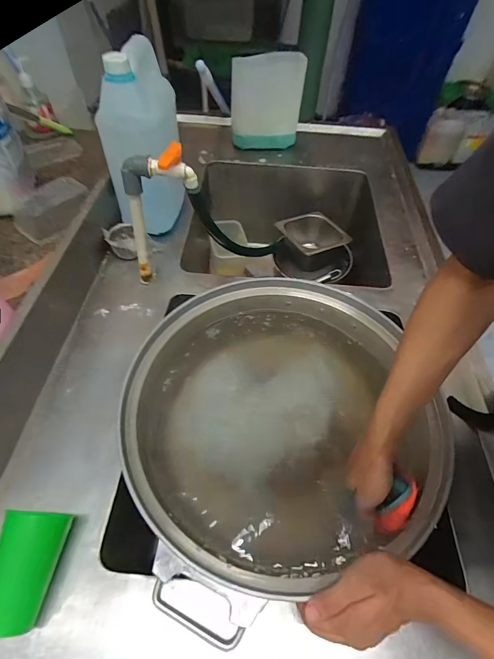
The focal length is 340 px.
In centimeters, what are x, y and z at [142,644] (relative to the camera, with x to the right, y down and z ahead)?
(-11.5, 34.5, 37.6)

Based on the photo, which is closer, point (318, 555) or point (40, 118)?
point (318, 555)

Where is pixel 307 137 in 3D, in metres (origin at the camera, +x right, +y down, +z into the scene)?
(0.186, -0.585, 1.045)

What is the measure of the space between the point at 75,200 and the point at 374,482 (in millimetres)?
781

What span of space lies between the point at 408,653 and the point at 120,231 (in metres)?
0.804

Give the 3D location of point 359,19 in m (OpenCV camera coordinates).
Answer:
(0.567, -1.557, 1.723)

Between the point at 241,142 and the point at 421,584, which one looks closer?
the point at 421,584

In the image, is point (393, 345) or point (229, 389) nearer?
point (393, 345)

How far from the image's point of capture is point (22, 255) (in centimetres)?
69.2

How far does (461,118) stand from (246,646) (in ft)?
9.412

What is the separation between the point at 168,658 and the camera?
1.212 feet

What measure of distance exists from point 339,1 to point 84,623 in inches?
80.69

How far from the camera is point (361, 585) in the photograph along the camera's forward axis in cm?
34.4

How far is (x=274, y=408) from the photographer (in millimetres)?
639

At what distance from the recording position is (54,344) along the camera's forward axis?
676mm

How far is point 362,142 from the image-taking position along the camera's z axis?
1.079 metres

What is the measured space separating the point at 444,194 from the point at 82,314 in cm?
58.4

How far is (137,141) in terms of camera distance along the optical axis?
0.606 meters

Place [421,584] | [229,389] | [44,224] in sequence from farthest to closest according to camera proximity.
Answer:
[44,224], [229,389], [421,584]

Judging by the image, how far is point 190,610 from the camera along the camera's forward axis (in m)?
0.397

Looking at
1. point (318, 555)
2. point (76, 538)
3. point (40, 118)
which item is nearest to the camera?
point (76, 538)

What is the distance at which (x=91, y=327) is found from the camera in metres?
0.616

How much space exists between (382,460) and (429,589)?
0.416ft
